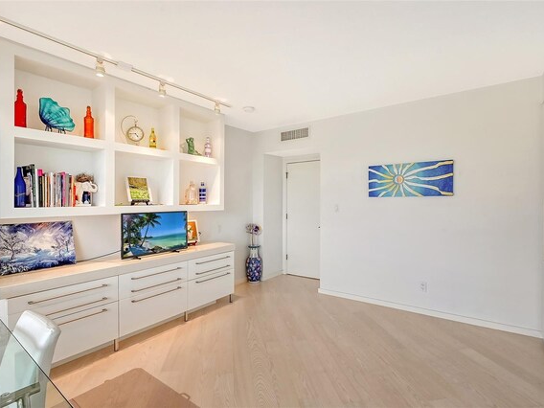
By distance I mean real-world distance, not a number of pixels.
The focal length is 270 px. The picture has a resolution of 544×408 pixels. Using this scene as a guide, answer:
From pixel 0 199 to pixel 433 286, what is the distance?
425 cm

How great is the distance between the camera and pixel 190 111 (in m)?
3.56

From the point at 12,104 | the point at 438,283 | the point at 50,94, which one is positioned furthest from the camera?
the point at 438,283

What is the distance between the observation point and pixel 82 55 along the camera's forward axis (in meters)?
2.36

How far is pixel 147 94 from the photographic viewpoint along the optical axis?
9.98ft

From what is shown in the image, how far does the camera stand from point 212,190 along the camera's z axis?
4005 mm

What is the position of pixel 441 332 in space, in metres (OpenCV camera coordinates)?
(1.76, 1.34, 2.82)

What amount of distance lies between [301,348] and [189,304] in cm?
138

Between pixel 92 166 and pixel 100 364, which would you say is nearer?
pixel 100 364

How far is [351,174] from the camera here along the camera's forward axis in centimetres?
387

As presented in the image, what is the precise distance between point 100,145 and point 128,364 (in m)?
1.99

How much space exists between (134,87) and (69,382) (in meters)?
2.71

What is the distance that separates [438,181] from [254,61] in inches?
96.8

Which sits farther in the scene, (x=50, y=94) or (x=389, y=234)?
(x=389, y=234)

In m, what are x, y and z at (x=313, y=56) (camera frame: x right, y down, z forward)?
(0.35, -1.25, 2.31)

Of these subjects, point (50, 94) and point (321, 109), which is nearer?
point (50, 94)

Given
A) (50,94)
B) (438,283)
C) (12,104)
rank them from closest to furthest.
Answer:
(12,104), (50,94), (438,283)

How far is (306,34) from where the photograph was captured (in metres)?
2.02

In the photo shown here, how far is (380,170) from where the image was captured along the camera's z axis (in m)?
3.61

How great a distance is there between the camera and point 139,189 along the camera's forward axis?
3.18 m

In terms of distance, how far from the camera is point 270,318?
3243 millimetres

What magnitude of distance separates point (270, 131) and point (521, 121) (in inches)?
127

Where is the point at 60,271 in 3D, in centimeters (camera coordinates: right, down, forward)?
(-179, 57, 236)
